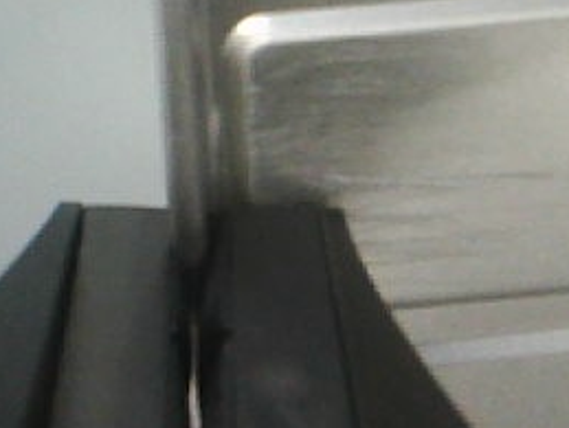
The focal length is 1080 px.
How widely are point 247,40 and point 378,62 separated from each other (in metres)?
0.015

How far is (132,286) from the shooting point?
0.333ft

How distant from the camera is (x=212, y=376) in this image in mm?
88

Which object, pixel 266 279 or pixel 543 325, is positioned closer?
pixel 266 279

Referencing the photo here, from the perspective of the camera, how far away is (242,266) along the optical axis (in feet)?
0.332

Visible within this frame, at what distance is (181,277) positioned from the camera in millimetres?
106

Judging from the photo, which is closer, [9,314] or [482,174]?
[9,314]

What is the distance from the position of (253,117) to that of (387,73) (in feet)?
0.051

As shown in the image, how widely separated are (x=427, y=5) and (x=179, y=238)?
37 millimetres

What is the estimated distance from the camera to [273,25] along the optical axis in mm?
118

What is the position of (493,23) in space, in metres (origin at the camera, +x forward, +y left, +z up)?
(0.121, -0.023, 0.021)

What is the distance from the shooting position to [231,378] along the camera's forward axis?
0.085 m

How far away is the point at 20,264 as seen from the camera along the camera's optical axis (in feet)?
0.332

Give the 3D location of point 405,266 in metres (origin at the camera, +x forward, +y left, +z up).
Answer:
(0.134, -0.014, -0.006)

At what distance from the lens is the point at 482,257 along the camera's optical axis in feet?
0.441

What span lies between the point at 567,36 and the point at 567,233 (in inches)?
0.97

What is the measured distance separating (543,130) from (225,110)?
3.6 centimetres

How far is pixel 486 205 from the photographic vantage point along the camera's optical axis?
13.1 cm

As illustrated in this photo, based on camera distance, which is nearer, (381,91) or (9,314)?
(9,314)

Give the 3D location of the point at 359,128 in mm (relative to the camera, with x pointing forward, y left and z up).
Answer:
(123, -8, 10)
